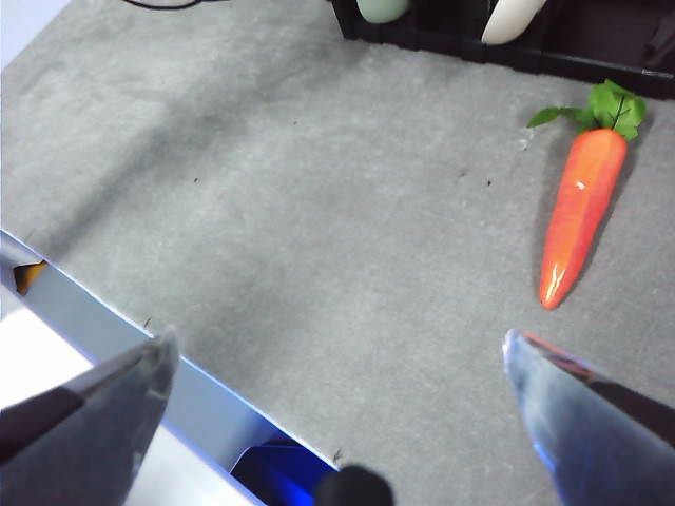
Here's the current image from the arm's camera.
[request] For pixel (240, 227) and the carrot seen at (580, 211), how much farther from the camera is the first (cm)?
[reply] 12.0 centimeters.
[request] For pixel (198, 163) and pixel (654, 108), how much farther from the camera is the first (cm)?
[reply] 12.8 centimeters.
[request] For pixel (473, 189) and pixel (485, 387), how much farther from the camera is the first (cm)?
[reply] 7.2 centimeters.
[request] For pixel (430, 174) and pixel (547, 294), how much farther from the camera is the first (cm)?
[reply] 8.6 centimeters.
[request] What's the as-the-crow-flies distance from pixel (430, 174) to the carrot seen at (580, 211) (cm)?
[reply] 12.9 centimeters.
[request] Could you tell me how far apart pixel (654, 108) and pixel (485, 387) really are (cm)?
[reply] 26.8 centimeters.
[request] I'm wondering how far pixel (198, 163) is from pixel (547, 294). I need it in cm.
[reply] 37.3 centimeters.
